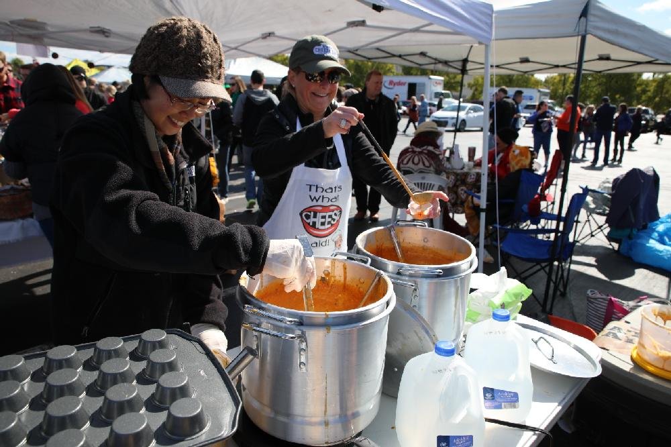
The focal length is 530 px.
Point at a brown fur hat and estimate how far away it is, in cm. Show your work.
Position in the image: (182, 58)
Edge pixels: (142, 36), (227, 94)
Apparent size = √((227 - 142)² + (94 - 36)²) = 103 px
Real size ≈ 24.0 cm
Distance = focal length · real size / apparent size = 530 · 24.0 / 103 = 123.5 cm
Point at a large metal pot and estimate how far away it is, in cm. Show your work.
Position in the image: (316, 361)
Edge pixels: (281, 437), (366, 259)
Apparent size = √((366 - 281)² + (437 - 259)²) = 197 px
Real size ≈ 40.7 cm
Distance = focal length · real size / apparent size = 530 · 40.7 / 197 = 109.5 cm
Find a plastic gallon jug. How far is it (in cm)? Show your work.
Position in the image: (501, 366)
Edge pixels: (493, 311), (513, 421)
Apparent size = √((513 - 493)² + (421 - 311)²) = 112 px
Real size ≈ 27.0 cm
Distance = focal length · real size / apparent size = 530 · 27.0 / 112 = 127.8 cm
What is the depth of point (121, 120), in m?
1.279
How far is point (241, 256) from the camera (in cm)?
108.3
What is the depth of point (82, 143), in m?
1.177
